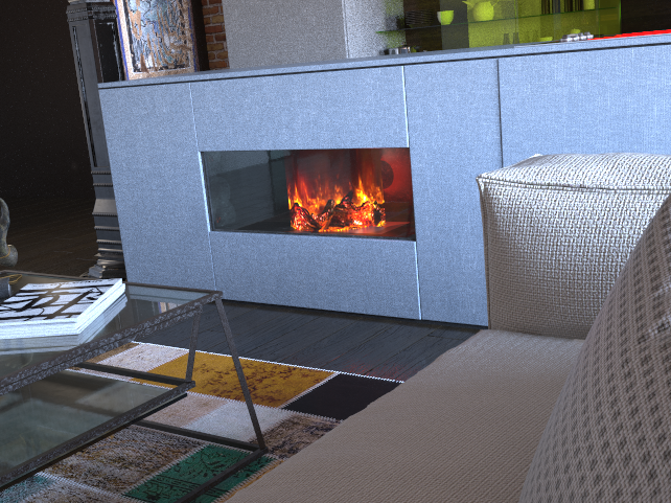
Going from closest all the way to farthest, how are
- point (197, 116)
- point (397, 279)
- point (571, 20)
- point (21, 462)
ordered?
point (21, 462)
point (397, 279)
point (197, 116)
point (571, 20)

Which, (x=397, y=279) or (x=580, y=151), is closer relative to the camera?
(x=580, y=151)

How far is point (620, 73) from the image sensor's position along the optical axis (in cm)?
246

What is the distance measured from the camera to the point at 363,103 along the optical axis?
2.93m

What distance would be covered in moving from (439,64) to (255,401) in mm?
1124

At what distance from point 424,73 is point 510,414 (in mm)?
1720

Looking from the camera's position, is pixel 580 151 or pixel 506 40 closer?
pixel 580 151

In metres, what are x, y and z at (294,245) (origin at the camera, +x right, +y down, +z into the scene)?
(-0.14, -0.02, 3.22)

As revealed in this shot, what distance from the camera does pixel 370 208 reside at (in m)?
3.03

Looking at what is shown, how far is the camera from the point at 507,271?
1.66m

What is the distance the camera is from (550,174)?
1641 mm

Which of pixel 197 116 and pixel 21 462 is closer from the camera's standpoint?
pixel 21 462

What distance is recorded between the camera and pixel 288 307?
3.32 meters

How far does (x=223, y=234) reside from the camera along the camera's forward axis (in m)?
3.40

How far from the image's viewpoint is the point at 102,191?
3977mm

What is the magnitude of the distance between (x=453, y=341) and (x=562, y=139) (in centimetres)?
68

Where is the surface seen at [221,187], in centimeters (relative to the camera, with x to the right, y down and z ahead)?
(-42, -23, 338)

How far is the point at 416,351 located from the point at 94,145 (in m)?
1.91

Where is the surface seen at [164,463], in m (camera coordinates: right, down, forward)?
(-0.39, 0.49, 2.10)

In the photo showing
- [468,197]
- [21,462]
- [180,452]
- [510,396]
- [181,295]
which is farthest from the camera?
[468,197]

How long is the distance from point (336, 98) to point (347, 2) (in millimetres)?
2806

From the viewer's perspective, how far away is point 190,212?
11.4ft

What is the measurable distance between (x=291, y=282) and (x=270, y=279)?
9 centimetres
